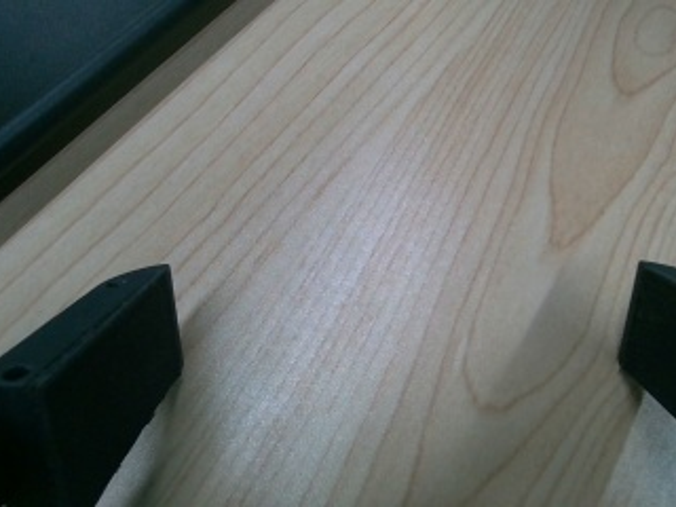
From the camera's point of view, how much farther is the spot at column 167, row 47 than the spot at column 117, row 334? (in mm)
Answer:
83 millimeters
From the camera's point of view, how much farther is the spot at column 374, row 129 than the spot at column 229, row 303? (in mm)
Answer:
24 millimeters
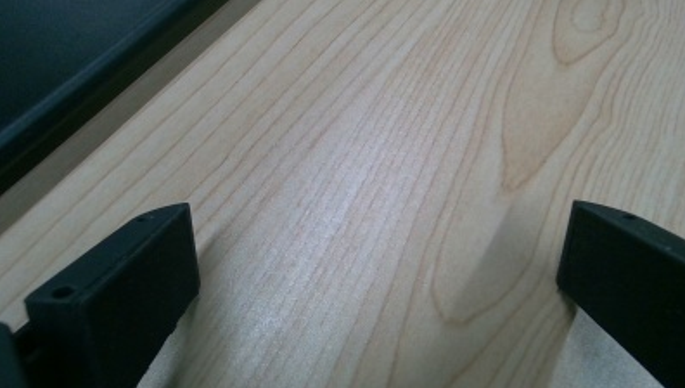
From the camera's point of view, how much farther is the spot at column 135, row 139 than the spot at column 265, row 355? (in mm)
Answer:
25 millimeters
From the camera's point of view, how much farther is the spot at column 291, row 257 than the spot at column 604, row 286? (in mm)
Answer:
33 millimeters
